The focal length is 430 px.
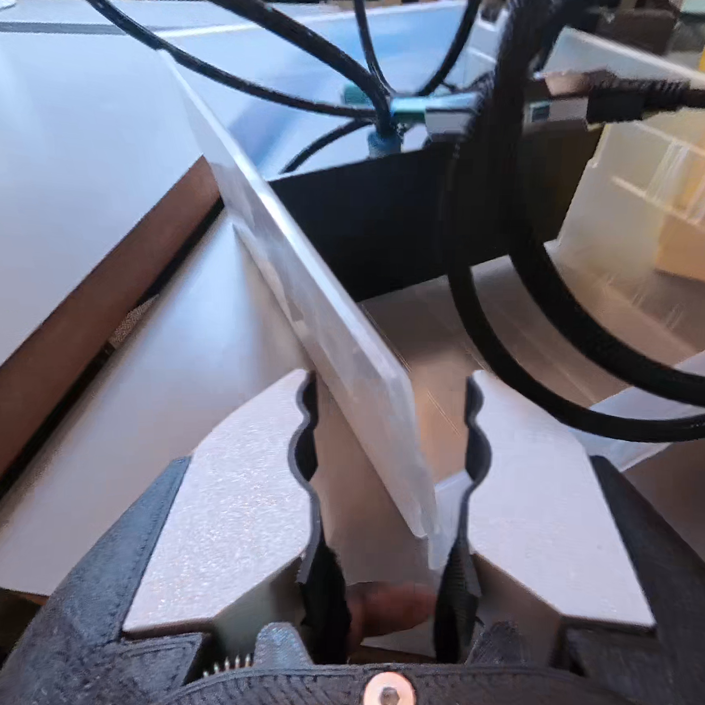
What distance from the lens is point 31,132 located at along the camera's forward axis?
36.8cm

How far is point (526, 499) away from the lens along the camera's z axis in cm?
7.5

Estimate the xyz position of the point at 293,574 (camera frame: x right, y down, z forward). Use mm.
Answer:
(-9, 36, 66)

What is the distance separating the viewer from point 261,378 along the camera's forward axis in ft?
0.727

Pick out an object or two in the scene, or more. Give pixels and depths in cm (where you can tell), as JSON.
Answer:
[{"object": "clear plastic bin", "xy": [320, 333]}, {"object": "small grey switch", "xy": [451, 115], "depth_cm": 18.9}, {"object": "black block", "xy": [380, 205], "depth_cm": 21.2}, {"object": "thick black braided HDMI cable", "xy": [532, 276]}]

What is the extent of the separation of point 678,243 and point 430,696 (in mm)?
260

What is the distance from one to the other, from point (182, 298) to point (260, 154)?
0.126m

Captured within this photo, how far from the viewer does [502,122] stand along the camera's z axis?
98 millimetres

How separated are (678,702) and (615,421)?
78 millimetres

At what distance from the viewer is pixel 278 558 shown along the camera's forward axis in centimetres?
6.8

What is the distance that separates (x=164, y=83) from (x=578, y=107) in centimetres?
40.1

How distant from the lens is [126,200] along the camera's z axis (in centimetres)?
28.3

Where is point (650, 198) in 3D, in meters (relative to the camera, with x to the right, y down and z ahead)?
(0.160, -0.080, 0.226)

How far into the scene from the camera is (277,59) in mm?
290

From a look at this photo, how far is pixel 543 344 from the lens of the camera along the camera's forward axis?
0.224m
